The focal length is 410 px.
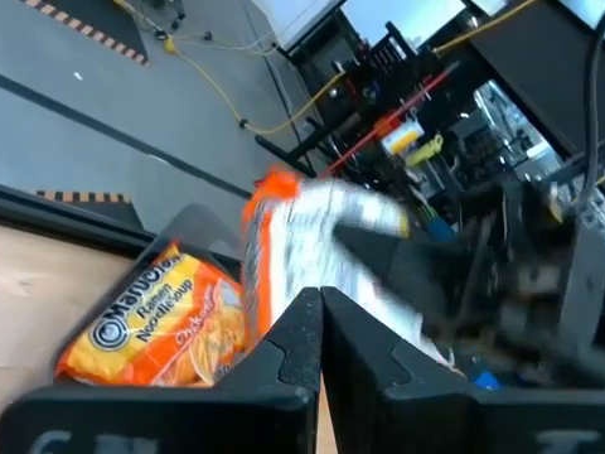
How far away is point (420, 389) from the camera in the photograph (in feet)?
0.192

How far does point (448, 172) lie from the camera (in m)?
2.428

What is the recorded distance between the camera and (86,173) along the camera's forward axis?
155.9 cm

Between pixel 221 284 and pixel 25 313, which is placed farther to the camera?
pixel 221 284

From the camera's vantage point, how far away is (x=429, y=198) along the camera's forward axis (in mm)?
2340

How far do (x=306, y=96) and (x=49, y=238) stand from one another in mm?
4496

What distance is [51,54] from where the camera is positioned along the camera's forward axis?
1.760 meters

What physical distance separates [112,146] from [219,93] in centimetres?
138.4

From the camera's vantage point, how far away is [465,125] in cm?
357.0

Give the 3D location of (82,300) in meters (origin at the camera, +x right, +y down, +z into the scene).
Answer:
(-0.163, 0.055, 0.291)

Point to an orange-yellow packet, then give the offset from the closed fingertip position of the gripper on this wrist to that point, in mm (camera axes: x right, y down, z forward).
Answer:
(155, 334), offset (-107, 55, 168)

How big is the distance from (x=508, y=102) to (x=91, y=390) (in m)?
3.927

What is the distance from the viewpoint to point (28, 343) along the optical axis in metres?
0.246

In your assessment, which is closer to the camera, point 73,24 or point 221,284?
point 221,284

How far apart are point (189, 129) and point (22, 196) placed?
2.193 metres

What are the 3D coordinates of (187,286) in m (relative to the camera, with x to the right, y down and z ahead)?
(-0.091, 0.047, 0.316)

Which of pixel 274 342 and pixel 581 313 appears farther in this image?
pixel 581 313

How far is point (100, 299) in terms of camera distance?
30.2 cm
